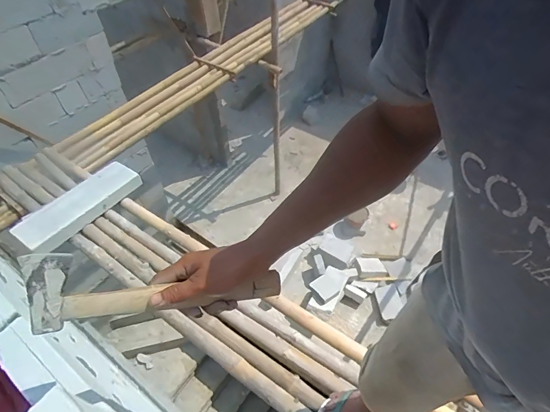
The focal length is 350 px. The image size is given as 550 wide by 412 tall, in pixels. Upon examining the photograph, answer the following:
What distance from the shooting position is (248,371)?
1228 mm

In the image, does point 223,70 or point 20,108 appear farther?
point 223,70

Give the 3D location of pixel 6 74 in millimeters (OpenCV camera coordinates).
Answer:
(-1360, -664, 1793)

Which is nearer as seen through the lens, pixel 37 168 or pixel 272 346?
pixel 272 346

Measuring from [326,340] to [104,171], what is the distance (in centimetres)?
129.1

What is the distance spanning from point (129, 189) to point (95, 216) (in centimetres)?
19.5

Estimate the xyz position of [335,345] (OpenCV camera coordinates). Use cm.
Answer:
(22.7, 52.6, 133.6)

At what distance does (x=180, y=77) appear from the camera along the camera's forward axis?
251.9 centimetres

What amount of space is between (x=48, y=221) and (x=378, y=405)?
148.2cm

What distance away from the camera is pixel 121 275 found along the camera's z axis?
4.808ft

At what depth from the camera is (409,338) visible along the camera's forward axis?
2.032ft

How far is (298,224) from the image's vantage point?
18.09 inches

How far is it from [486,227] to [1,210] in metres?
2.06

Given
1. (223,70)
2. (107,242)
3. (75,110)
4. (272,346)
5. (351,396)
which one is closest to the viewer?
(351,396)

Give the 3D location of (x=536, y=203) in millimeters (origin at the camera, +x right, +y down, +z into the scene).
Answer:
(147, -2, 199)

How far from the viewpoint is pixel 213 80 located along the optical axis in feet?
8.35

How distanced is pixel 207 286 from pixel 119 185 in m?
1.43

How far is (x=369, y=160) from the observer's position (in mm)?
447

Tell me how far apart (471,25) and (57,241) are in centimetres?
172.8

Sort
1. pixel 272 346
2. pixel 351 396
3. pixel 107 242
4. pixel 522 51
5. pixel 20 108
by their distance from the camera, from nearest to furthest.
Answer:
pixel 522 51
pixel 351 396
pixel 272 346
pixel 107 242
pixel 20 108

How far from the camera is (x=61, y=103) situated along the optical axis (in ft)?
6.99

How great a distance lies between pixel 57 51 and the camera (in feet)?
6.47
